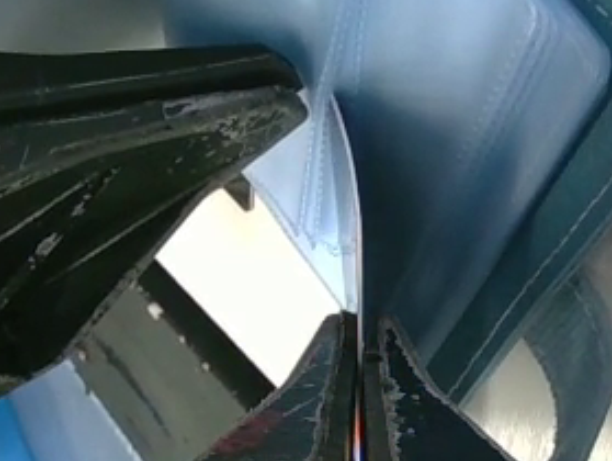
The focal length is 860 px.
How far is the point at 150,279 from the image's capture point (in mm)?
315

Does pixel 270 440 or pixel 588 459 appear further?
pixel 588 459

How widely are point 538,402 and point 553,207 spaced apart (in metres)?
0.044

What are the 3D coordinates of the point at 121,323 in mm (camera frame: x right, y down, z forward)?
(-74, 38, 358)

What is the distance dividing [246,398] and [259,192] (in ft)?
0.335

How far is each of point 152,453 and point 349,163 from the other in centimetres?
26.7

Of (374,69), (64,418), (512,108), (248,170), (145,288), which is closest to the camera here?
(512,108)

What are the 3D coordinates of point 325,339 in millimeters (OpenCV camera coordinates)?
(3, 16, 127)

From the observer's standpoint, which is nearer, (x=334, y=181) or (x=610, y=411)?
(x=610, y=411)

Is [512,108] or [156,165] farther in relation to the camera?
[156,165]

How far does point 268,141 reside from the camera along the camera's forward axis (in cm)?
16.4

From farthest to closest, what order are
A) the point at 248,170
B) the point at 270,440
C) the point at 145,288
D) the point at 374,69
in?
the point at 145,288 > the point at 248,170 > the point at 374,69 > the point at 270,440

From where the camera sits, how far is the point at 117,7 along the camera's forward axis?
0.544 ft

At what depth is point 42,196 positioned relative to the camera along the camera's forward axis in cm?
15.0

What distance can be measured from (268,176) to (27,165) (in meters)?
0.059

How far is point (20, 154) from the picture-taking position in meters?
0.138

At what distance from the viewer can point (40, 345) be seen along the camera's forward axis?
0.176 m

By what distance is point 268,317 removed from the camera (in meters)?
0.238

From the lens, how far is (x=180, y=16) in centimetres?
16.7

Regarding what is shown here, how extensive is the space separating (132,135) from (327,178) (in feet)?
0.121

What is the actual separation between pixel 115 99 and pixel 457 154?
0.193ft

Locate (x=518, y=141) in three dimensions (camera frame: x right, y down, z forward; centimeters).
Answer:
(3.0, -1.3, 11.9)

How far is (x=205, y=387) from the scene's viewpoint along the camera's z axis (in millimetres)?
301
